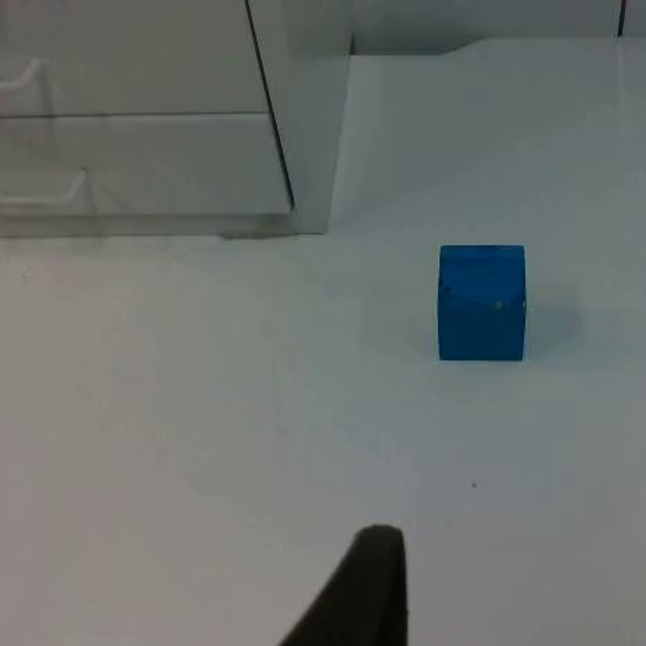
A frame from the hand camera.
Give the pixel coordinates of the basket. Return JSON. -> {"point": null}
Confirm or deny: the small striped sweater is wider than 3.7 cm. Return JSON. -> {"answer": null}
check: width of the block < 2 cm? Return JSON. -> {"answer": false}
